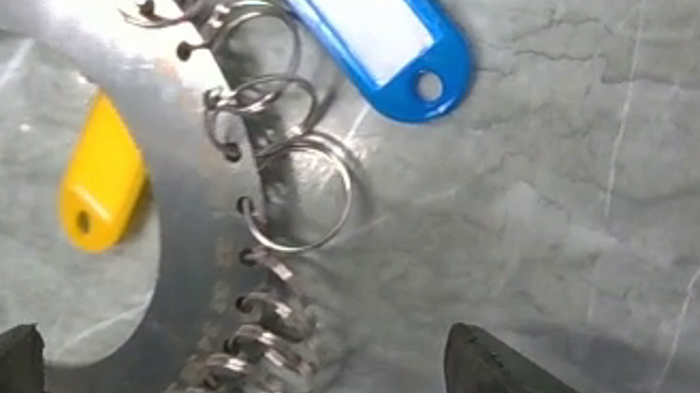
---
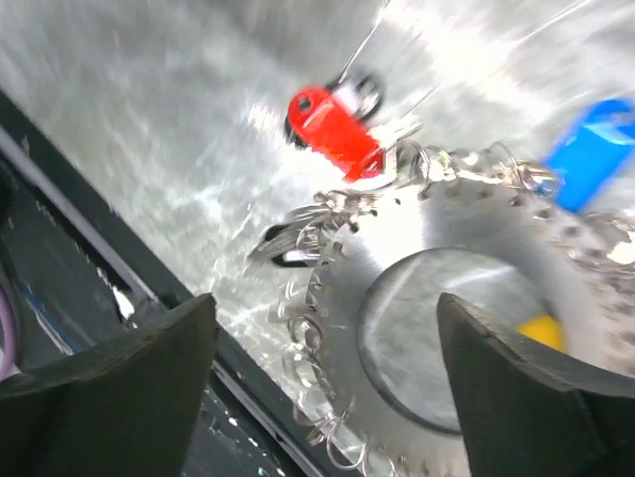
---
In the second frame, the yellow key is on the right.
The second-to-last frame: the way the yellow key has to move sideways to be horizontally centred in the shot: right.
